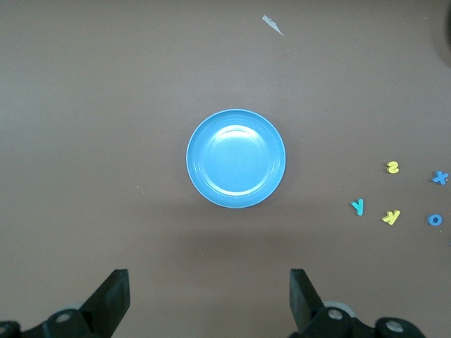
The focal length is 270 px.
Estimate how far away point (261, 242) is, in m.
0.583
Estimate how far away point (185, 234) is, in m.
0.587
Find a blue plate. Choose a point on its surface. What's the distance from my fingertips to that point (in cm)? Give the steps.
Where the fingertips would meet: at (210, 275), depth: about 16.4 cm
Blue plate: at (235, 151), depth: about 56.0 cm
Forward = object depth - fingertip depth = 56.0 - 16.4 = 39.6 cm
Right of the fingertips: about 2.7 cm
Down from the fingertips: about -10.4 cm
Straight-line distance = sqrt(forward^2 + right^2 + down^2) = sqrt(39.6^2 + 2.7^2 + (-10.4)^2) = 41.0 cm
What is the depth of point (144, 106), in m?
0.563
